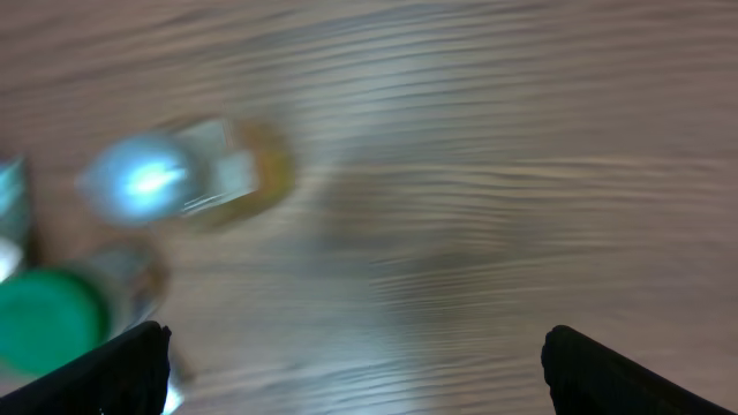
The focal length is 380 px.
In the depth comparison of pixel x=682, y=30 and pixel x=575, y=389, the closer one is pixel x=575, y=389.
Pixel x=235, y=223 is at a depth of thirty centimetres.
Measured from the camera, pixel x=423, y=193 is twenty-nine centimetres away.
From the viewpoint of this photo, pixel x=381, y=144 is twenty-nine centimetres away.
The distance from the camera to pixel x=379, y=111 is twenty-nine centimetres.
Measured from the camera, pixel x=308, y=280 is thirty centimetres away.
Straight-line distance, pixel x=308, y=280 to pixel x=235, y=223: seven centimetres.
